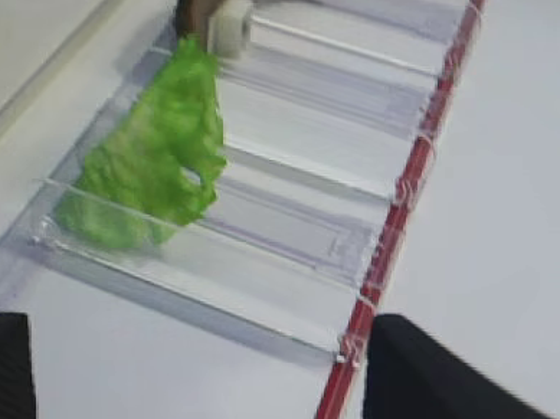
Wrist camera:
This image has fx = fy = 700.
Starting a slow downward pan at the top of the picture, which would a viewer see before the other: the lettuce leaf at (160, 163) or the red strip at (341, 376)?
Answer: The lettuce leaf.
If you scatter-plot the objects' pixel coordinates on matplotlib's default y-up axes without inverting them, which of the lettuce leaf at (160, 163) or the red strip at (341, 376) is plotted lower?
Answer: The lettuce leaf.
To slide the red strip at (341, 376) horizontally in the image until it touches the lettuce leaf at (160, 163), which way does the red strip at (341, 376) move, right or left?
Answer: Left.
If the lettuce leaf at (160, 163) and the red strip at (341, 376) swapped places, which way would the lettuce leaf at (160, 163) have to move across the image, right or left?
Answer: Right.
